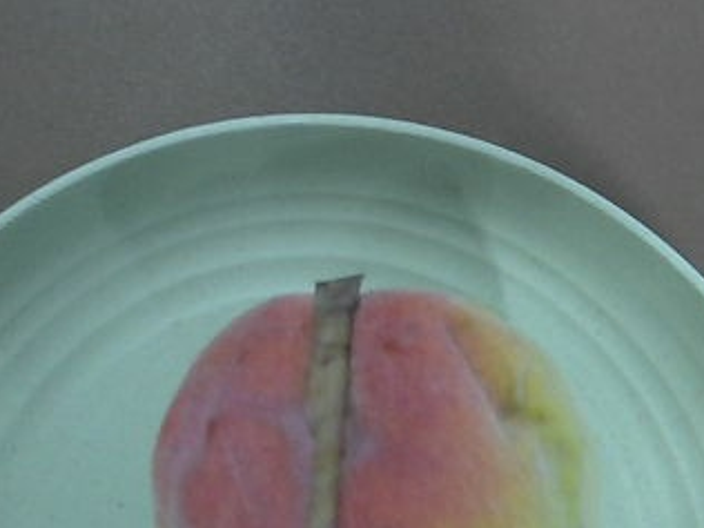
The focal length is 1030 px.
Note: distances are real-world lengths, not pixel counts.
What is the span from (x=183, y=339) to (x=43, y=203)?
4.8 centimetres

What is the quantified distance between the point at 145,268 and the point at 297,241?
3.6 centimetres

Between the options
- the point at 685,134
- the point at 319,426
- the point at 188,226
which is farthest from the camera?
the point at 685,134

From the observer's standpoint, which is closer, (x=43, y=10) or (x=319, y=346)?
(x=319, y=346)

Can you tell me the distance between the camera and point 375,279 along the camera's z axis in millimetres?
244

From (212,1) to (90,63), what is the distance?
0.112 feet

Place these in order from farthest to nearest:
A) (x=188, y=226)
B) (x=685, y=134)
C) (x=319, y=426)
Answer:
(x=685, y=134) > (x=188, y=226) > (x=319, y=426)

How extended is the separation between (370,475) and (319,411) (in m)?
0.01

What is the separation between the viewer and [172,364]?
9.55 inches

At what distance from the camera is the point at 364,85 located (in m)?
0.25

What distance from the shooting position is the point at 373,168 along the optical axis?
23.2 cm

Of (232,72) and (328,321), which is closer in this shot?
(328,321)

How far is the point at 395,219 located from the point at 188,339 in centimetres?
5.6

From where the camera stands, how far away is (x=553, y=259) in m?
0.24

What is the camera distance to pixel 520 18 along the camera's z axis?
254 mm

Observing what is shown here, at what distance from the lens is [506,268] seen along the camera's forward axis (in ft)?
0.79

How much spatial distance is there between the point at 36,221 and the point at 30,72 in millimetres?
47

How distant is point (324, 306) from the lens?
192mm

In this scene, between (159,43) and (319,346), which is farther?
(159,43)

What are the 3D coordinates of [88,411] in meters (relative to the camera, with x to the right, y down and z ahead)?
(-0.062, 0.034, 0.240)

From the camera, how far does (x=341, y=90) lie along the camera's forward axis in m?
0.25

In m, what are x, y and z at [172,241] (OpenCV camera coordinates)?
(-0.042, -0.005, 0.237)

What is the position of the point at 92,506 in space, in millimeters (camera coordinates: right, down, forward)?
(-61, 57, 241)
